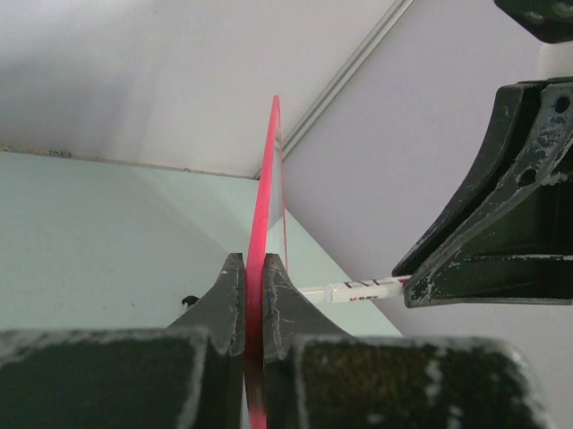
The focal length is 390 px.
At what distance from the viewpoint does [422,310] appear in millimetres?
876

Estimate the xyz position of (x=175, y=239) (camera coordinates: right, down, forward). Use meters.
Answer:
(-0.162, 0.037, 0.549)

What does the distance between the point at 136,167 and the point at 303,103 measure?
44.3cm

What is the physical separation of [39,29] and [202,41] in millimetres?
231

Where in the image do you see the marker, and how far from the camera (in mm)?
(354,288), 204 mm

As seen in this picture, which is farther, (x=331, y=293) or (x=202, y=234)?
(x=202, y=234)

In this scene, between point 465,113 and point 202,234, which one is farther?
point 465,113

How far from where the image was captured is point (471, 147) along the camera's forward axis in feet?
2.695

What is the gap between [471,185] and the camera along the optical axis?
0.681 feet

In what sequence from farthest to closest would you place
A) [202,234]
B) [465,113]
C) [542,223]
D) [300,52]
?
1. [465,113]
2. [300,52]
3. [202,234]
4. [542,223]

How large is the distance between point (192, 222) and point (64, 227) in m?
0.221

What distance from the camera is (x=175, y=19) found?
517mm

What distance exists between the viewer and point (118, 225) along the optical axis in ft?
1.608

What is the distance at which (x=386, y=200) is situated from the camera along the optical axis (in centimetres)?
89.7

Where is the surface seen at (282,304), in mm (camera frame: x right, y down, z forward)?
(-1, 22, 93)

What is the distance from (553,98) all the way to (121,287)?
1.326ft

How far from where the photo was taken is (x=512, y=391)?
33 millimetres

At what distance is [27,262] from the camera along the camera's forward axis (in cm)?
35.5
